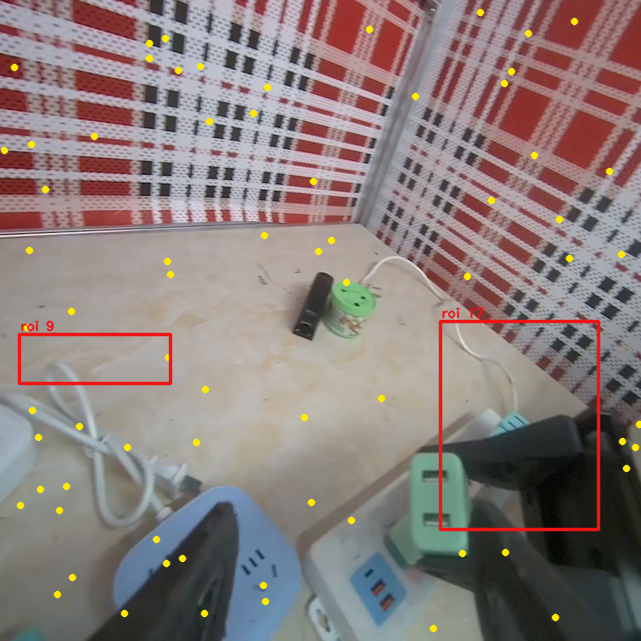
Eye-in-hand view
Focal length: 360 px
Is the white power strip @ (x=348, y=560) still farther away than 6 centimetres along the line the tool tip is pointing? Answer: Yep.
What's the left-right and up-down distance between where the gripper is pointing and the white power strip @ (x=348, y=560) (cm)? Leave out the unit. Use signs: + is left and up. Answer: +0.1, -18.7
